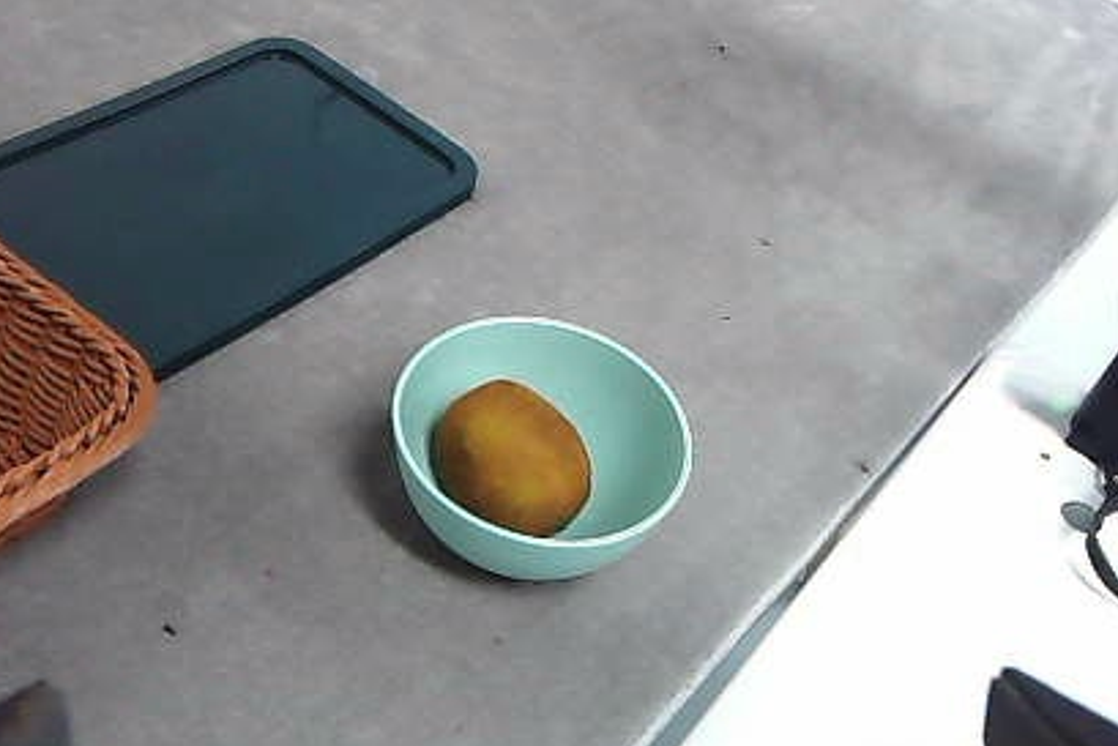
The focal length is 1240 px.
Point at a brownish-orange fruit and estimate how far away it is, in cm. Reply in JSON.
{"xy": [515, 463], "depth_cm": 48.6}
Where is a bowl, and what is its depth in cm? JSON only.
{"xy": [630, 422], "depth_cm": 52.7}
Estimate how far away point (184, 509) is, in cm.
49.1
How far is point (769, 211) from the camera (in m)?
0.708
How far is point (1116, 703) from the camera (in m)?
0.515
